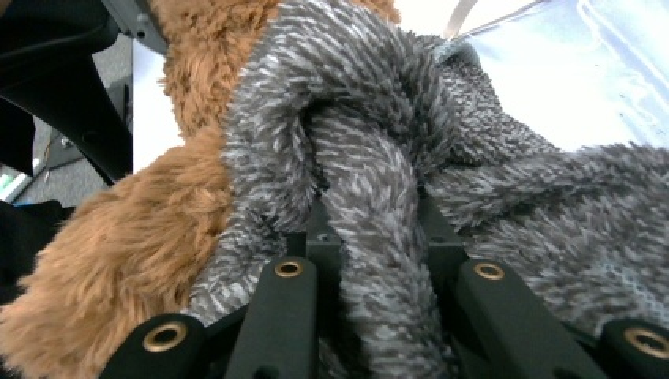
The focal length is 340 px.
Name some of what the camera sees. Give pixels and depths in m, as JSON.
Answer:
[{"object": "grey garment", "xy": [371, 118], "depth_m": 0.086}]

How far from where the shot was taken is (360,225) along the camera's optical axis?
7.8 cm

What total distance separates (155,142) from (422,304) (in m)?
0.268

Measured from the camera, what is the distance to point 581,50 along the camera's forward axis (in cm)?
23.9

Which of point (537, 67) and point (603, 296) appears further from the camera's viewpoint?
point (537, 67)

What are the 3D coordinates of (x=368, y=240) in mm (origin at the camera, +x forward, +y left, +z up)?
(76, -8, -11)

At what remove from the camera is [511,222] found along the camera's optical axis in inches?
4.08

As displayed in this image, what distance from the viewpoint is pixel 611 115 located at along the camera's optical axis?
214 mm

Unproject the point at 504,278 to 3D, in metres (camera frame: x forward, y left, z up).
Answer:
(0.067, -0.033, -0.018)

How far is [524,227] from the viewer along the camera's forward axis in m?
0.103

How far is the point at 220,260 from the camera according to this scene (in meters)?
0.094

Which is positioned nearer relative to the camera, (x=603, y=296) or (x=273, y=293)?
(x=273, y=293)

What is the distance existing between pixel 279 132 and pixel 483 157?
6.8 cm

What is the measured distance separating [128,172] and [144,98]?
0.233 m

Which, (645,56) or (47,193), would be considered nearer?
(645,56)

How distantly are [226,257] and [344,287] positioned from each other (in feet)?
0.124

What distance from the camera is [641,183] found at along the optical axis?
0.353 feet

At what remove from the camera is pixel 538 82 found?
0.234 m
